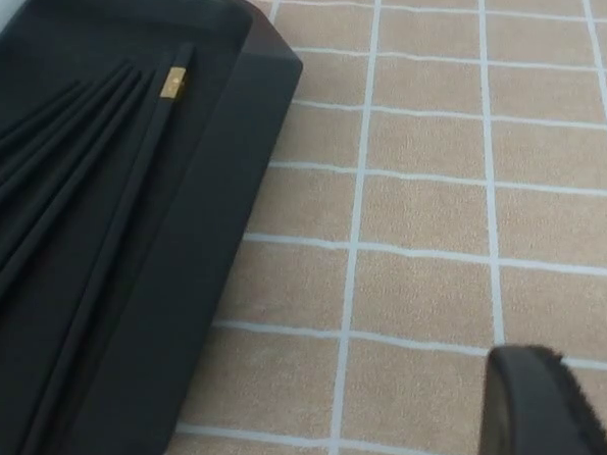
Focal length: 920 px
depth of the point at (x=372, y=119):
39 cm
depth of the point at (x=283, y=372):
30 cm
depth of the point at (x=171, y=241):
31 cm
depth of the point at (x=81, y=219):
34 cm
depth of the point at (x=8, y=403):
28 cm
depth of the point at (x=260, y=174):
33 cm
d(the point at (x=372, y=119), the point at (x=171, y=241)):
12 cm
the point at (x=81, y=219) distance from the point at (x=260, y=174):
7 cm
